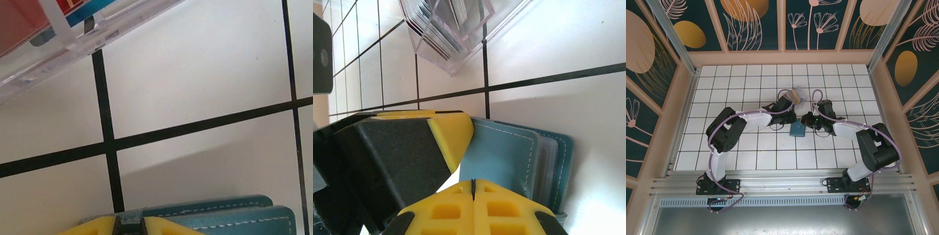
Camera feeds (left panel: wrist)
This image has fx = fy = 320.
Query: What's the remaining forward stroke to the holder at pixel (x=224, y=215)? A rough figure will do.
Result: Measured along the approach axis, the fingertips are short of the holder at pixel (x=224, y=215) by 1 centimeter.
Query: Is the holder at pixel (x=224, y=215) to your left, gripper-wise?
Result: no
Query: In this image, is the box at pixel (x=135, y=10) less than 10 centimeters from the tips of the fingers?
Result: yes
